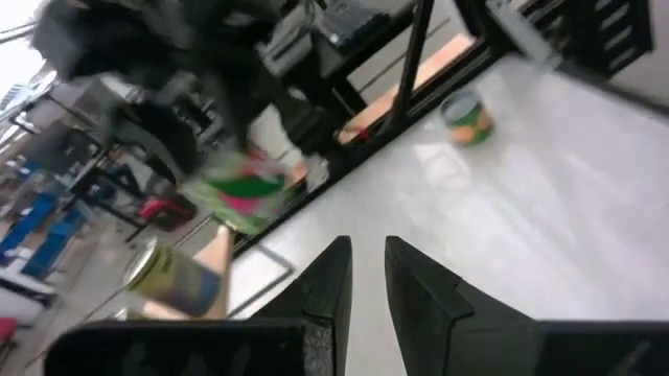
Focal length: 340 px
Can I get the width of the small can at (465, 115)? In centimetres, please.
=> It measures about 5.5 centimetres.
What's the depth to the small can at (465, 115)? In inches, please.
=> Roughly 18.8 inches.
